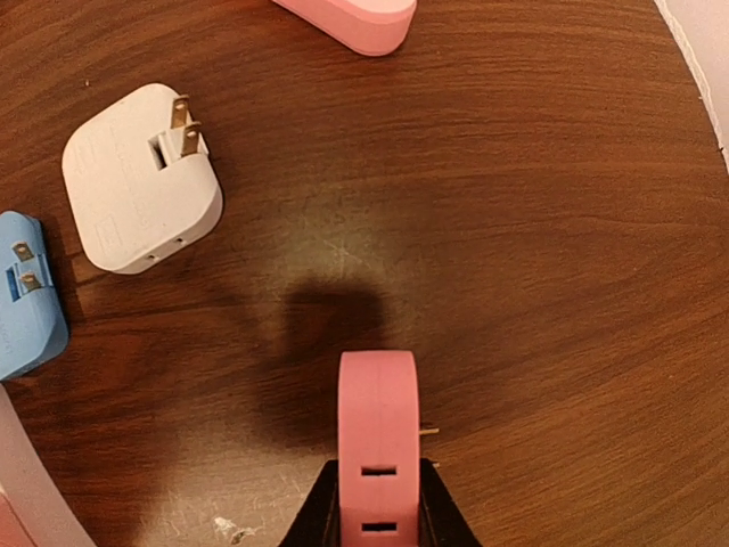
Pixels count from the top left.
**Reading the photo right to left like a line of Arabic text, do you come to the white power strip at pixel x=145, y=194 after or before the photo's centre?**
After

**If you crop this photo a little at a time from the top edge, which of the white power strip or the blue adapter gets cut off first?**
The white power strip

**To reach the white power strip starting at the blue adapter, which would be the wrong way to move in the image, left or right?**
Left

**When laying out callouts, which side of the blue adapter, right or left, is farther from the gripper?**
Left

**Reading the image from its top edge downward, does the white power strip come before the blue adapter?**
Yes

